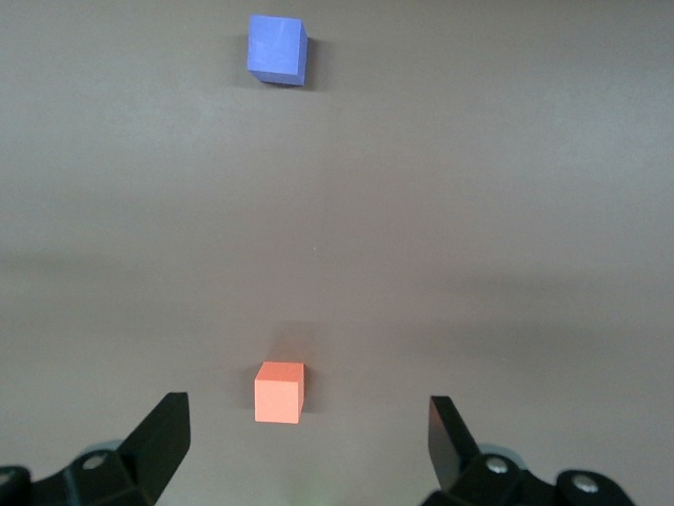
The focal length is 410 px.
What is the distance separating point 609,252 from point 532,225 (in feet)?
0.377

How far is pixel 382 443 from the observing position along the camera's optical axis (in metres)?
0.624

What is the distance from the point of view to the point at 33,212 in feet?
1.862

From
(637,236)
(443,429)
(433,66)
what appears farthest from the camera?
(637,236)

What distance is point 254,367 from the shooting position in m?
0.606

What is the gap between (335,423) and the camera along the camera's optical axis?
24.42 inches

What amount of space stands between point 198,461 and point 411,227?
49.4 cm

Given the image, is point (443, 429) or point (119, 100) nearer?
point (443, 429)

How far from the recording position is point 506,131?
1.732 feet

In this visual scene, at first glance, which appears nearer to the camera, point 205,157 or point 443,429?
point 443,429

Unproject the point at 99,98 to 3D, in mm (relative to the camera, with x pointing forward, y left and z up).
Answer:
(535, 318, 207)

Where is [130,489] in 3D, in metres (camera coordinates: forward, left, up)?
(0.095, 0.049, -0.055)

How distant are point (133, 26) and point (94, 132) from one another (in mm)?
146

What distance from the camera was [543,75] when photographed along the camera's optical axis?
1.684ft

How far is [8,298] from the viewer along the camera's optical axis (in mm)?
594

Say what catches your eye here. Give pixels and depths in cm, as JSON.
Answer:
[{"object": "orange block", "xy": [279, 393], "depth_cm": 55.2}, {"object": "purple block", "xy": [276, 50], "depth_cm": 46.5}]

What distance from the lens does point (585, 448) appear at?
61.4 centimetres

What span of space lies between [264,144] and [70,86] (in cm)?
26.8
